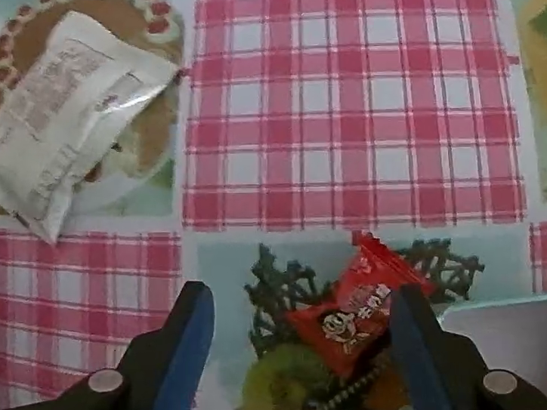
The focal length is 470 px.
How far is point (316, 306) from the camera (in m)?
0.14
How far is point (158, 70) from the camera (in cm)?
17.2
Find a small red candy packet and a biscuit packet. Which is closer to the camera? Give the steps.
Small red candy packet: pixel (346, 325), depth ≈ 13.4 cm
Biscuit packet: pixel (90, 83), depth ≈ 16.0 cm
Comparison: 13.4 < 16.0
Closer: small red candy packet
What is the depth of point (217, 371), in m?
0.15
